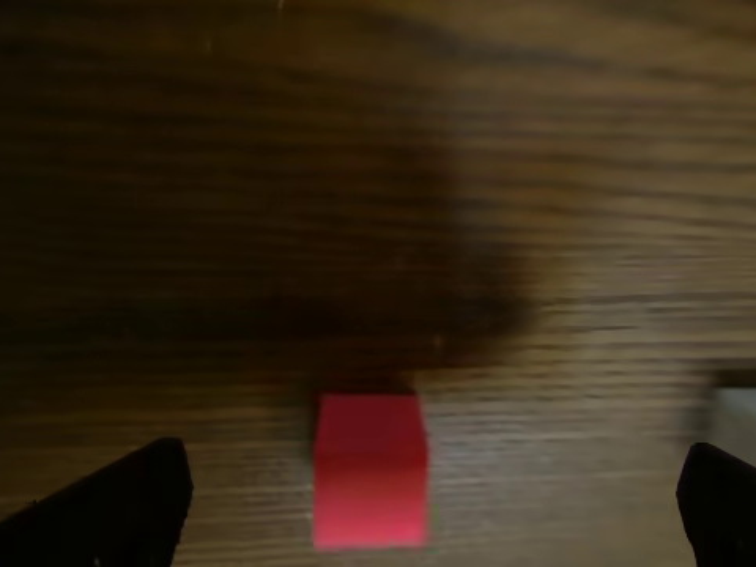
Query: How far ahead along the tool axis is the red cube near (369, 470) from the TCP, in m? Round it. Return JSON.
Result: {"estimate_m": 0.01}
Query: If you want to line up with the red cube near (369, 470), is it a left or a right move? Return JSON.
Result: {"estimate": "left"}
